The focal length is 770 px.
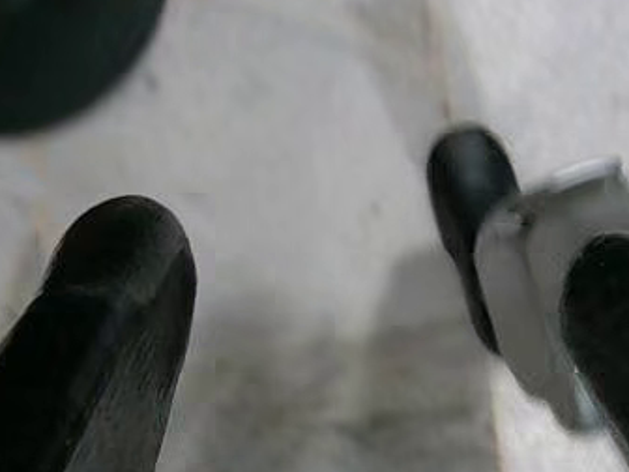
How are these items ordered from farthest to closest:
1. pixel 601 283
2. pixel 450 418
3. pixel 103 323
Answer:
pixel 450 418 → pixel 601 283 → pixel 103 323

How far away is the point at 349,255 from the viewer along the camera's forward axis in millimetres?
620

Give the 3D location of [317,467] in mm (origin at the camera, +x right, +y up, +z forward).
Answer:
(3, -197, 650)

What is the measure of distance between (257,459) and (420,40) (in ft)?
1.223

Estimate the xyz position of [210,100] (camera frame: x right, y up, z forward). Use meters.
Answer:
(-0.083, 0.108, 0.611)

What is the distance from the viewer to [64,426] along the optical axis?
0.061m

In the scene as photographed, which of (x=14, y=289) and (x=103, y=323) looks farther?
(x=14, y=289)

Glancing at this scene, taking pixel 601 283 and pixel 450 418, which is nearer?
pixel 601 283

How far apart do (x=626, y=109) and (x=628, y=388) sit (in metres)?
0.549

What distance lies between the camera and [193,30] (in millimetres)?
604

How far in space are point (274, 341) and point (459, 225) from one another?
0.182 meters

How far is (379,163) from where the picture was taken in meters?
0.607

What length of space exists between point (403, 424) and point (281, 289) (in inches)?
5.98

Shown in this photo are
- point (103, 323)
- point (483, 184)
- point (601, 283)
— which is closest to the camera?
point (103, 323)

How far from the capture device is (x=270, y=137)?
61.2 cm

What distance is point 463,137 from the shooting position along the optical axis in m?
0.585

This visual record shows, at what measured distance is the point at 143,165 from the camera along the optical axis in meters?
0.624

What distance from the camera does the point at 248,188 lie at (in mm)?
619

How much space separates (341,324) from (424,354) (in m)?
0.072

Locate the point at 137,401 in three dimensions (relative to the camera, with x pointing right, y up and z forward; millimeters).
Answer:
(-18, -17, 78)

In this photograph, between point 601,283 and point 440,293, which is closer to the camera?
point 601,283

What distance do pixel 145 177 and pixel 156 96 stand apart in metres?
0.066

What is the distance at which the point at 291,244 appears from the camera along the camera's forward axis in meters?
0.623
